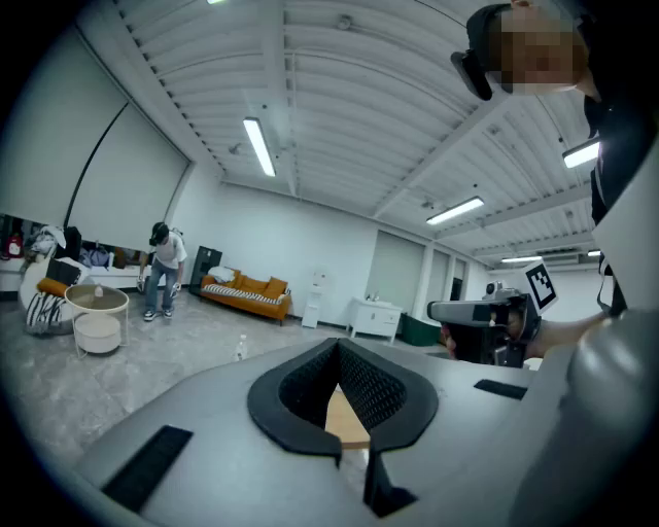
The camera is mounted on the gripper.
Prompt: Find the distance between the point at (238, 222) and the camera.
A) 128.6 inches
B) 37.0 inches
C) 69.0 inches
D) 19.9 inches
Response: A

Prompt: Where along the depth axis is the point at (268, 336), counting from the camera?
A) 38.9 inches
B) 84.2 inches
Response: B

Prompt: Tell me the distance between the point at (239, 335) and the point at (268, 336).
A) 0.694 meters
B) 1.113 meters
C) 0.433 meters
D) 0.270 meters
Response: C

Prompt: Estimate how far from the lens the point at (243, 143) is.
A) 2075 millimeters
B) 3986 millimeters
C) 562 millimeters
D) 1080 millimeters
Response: A

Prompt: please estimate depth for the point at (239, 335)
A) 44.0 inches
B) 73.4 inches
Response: B

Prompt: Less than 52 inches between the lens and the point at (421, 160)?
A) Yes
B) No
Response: B

